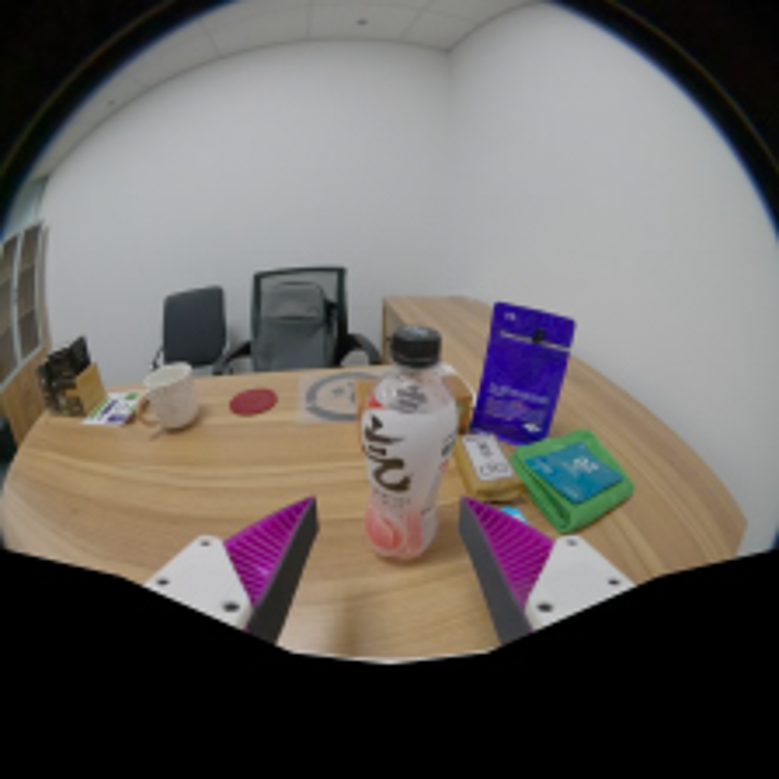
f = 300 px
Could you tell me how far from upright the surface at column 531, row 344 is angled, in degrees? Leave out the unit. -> 8
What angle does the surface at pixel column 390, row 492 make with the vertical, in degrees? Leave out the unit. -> 6
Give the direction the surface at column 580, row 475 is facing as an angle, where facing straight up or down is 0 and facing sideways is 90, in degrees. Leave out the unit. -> 5
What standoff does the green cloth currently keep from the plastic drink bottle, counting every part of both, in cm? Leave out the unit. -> 12.4
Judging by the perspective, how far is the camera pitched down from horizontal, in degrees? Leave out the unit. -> 28
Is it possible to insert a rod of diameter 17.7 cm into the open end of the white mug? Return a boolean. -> False
